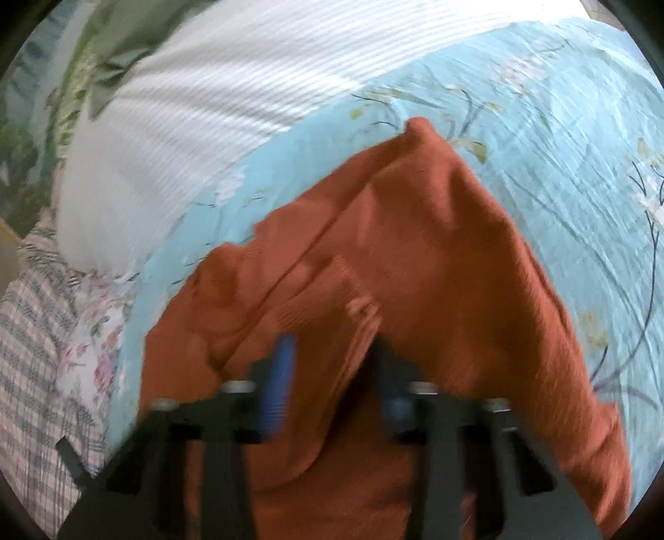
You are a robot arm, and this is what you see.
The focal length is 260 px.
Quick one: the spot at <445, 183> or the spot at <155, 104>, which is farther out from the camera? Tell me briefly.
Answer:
It would be the spot at <155, 104>.
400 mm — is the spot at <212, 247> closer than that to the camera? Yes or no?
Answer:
Yes
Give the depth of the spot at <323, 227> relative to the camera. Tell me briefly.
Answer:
Roughly 184 mm.
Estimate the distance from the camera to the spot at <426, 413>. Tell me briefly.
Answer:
Close to 63 mm.
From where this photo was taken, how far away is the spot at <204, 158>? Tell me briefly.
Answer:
348 mm.
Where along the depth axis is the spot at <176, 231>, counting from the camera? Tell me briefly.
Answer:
The camera is 425 mm from the spot at <176, 231>.
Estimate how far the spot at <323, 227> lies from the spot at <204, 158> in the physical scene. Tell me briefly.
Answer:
About 298 mm, straight-line.
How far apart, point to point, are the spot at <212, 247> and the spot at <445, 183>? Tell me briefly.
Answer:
Best guess: 294 mm.
